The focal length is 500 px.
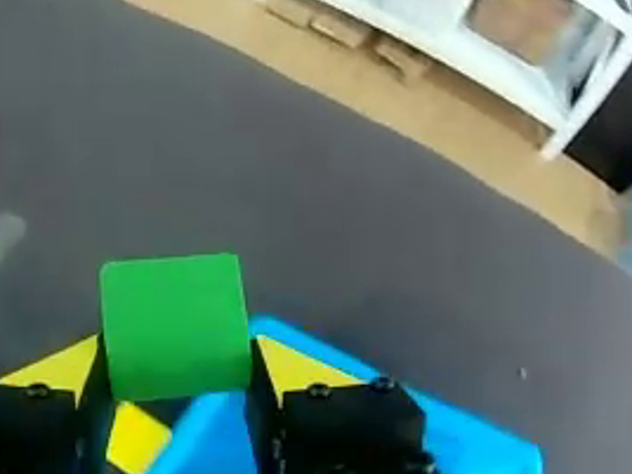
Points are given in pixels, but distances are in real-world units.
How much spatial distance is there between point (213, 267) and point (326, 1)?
150.6 cm

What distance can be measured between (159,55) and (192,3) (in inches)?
50.34

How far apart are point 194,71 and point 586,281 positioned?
0.360 meters

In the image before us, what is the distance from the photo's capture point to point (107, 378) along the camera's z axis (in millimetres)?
98

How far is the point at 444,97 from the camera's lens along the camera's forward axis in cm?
148.0

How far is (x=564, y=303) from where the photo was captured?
0.348 meters

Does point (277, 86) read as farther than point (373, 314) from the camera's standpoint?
Yes

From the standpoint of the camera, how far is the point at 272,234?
1.047 feet

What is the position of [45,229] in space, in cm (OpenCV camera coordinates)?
(-16.8, -0.1, 28.1)

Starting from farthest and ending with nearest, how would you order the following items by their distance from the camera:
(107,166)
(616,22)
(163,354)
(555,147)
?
(555,147)
(616,22)
(107,166)
(163,354)

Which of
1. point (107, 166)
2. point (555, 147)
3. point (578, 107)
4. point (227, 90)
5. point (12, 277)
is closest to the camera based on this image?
point (12, 277)

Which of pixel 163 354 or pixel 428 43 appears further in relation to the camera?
pixel 428 43

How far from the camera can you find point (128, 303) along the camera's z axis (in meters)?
0.103

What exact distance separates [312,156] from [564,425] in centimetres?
27.0

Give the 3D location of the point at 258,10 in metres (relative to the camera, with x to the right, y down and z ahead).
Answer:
(-0.169, -0.738, 1.508)

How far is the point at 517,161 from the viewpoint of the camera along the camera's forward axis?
4.665 feet

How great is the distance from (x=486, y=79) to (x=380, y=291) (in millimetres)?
1254

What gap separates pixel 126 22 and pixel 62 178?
0.559ft

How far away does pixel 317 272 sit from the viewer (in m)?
0.314

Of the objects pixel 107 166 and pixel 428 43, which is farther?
pixel 428 43

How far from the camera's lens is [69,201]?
11.56 inches

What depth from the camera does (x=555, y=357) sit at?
325 millimetres

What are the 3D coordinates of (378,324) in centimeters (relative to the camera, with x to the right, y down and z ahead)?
(4.0, 5.4, 30.8)
